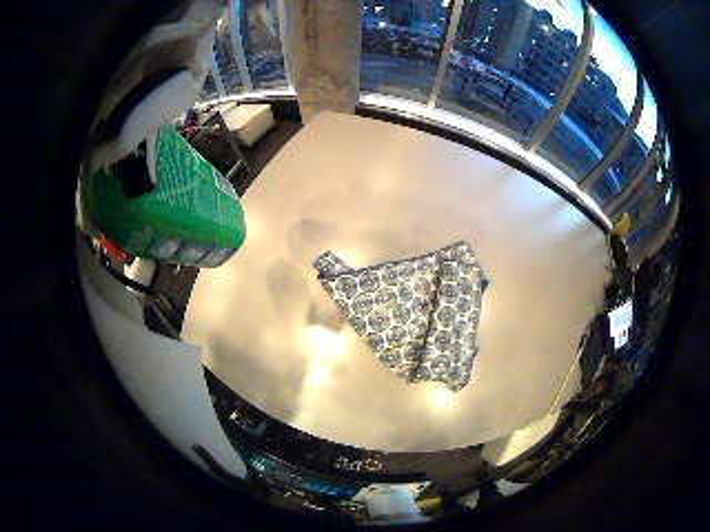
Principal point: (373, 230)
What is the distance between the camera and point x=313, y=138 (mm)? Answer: 526 mm
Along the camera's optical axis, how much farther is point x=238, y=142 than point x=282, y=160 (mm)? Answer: 891 mm
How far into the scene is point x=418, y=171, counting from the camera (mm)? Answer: 484 mm
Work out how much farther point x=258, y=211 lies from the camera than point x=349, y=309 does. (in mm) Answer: 106 mm
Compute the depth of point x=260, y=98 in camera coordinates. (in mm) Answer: 1622 mm
